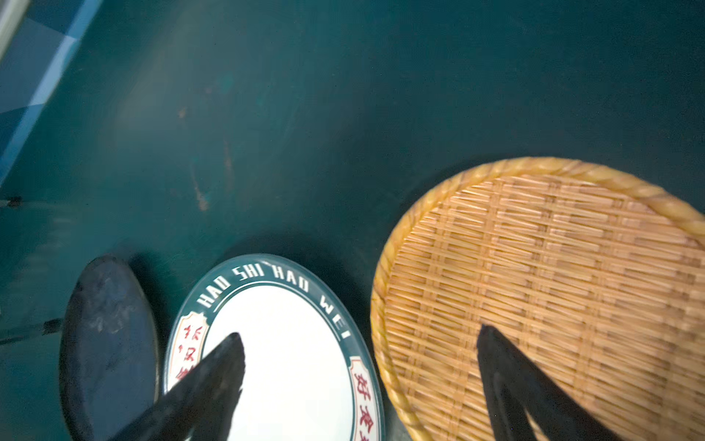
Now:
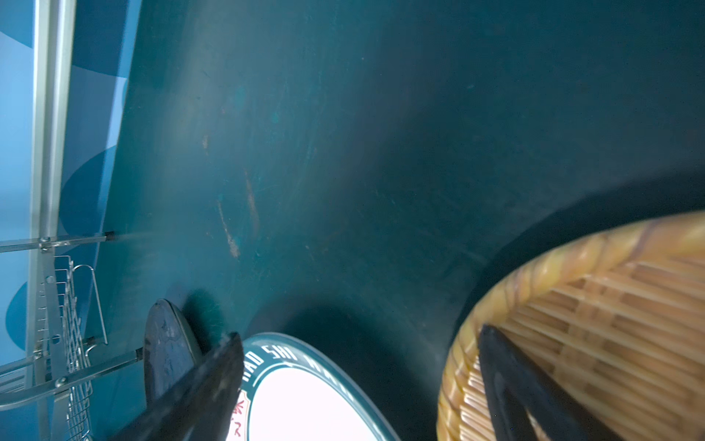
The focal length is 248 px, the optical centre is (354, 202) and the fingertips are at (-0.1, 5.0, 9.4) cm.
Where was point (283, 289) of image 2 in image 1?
[251, 231]
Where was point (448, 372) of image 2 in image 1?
[377, 275]
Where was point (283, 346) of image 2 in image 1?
[254, 264]
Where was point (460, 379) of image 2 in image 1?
[384, 277]
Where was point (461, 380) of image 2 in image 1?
[385, 277]
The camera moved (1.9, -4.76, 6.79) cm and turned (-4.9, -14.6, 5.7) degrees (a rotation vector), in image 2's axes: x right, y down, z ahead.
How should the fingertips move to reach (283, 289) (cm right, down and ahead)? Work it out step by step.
Match in image 1: (251, 231)
Lens distortion: small
With the camera's turn undone = (251, 231) rotated by (4.9, 14.6, -5.7) degrees = (322, 215)
Disparity in y = 215 - 289 = -74 px
Pixels from centre = 215 - 202 = 13 px
Depth = (focal length * move down - pixels from centre * move ahead) / disparity = (248 * (-4.76) - 13 * 6.79) / (-74) = (-1180.48 - 88.27) / (-74) = -1268.75 / (-74) = 17.1 cm
Right of the camera: about -5.0 cm
Down from the camera: about 5.7 cm
Offset = (right, down, depth) - fingertips = (-5.0, 5.7, 17.1) - (-0.1, 5.0, 9.4) = (-4.9, 0.7, 7.7) cm
If I closed now, would that point be between the fingertips? no
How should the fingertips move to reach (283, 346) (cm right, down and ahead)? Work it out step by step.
Match in image 1: (254, 264)
Lens distortion: small
With the camera's turn undone = (254, 264) rotated by (4.9, 14.6, -5.7) degrees = (328, 245)
Disparity in y = 245 - 346 = -101 px
Pixels from centre = 245 - 202 = 43 px
Depth = (focal length * move down - pixels from centre * move ahead) / disparity = (248 * (-4.76) - 43 * 6.79) / (-101) = (-1180.48 - 291.97) / (-101) = -1472.45 / (-101) = 14.6 cm
Right of the camera: about -4.2 cm
Down from the camera: about 8.0 cm
Offset = (right, down, depth) - fingertips = (-4.2, 8.0, 14.6) - (-0.1, 5.0, 9.4) = (-4.1, 3.0, 5.2) cm
If I closed now, would that point be between the fingertips? no
